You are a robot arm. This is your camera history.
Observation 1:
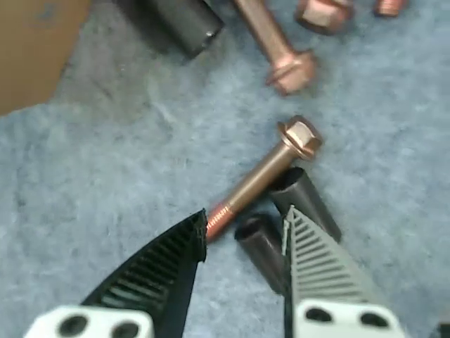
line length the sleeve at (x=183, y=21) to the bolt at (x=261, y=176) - 0.06 metres.
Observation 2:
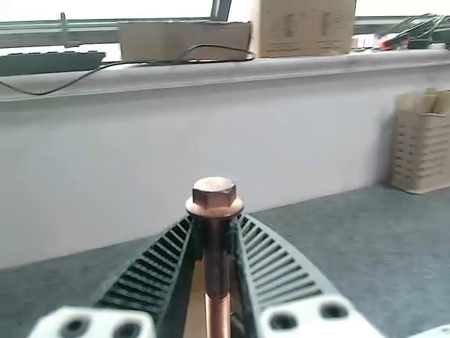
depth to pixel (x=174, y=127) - 0.49 metres.
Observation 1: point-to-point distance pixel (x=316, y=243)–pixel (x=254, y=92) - 0.06 metres.
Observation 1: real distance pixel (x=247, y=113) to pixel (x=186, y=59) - 0.03 metres.
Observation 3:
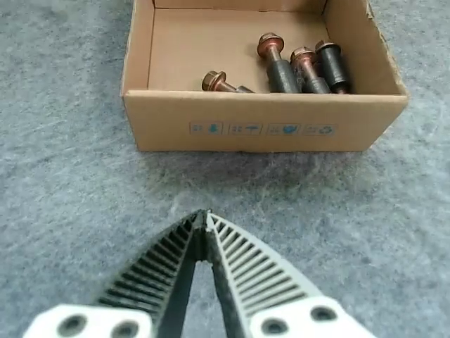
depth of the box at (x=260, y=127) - 0.18 metres.
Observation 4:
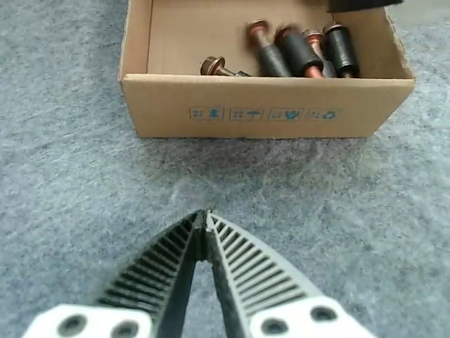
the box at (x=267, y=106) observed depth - 0.17 metres.
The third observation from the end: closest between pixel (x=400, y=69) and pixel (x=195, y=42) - Pixel (x=195, y=42).
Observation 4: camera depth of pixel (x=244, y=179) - 0.19 metres.
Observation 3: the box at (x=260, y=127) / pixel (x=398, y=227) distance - 0.10 metres.
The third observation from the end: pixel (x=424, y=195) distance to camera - 0.64 metres.
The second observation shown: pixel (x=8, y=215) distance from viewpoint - 0.45 metres.
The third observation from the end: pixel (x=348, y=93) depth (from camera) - 0.60 metres.
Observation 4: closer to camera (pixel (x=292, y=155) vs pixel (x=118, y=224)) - Pixel (x=118, y=224).
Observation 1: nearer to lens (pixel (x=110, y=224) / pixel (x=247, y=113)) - Pixel (x=247, y=113).
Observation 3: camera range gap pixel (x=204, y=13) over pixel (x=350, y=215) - 0.08 metres.
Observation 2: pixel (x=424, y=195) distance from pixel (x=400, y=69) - 0.26 metres.
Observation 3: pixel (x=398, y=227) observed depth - 0.18 metres.
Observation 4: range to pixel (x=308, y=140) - 0.20 metres.
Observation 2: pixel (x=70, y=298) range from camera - 0.39 metres.
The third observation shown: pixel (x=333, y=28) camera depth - 0.26 metres.
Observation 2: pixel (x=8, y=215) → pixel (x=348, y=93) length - 0.59 metres.
